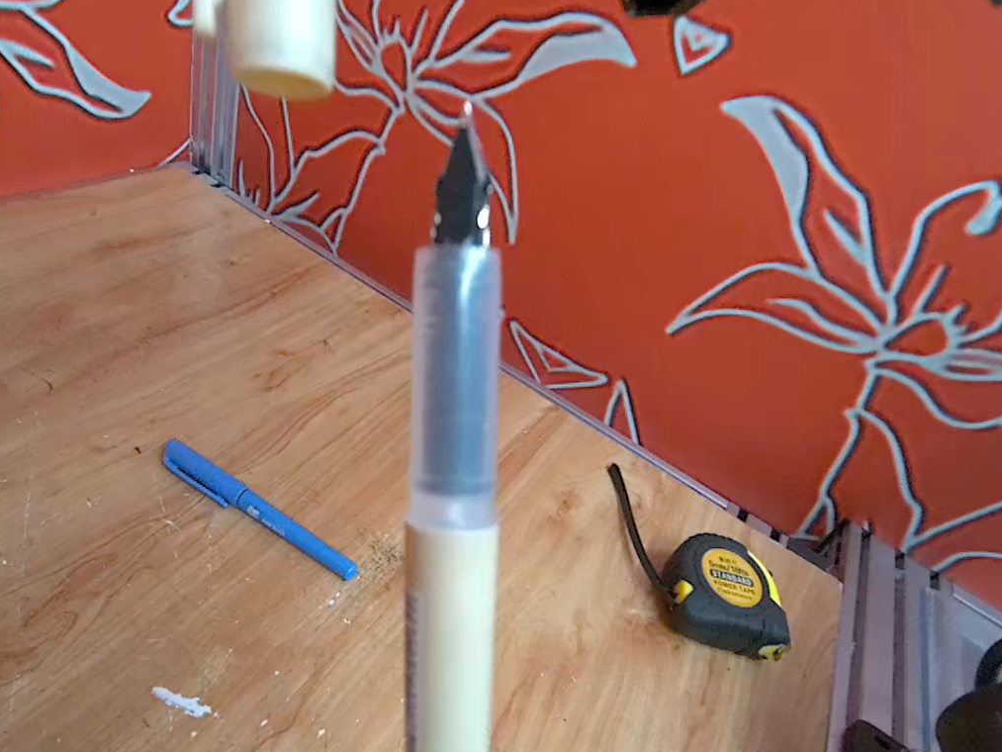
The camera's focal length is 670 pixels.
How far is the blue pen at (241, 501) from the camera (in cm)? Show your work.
Physical span ≈ 13.7 cm
Endpoints: (164, 448), (354, 578)
Span in pixels = sqrt((354 - 164)^2 + (578 - 448)^2) = 230 px
Depth = focal length * physical span / span in pixels = 670 * 13.7 / 230 = 39.9 cm
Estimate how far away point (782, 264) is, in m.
0.518
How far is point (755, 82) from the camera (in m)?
0.477
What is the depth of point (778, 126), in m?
0.480
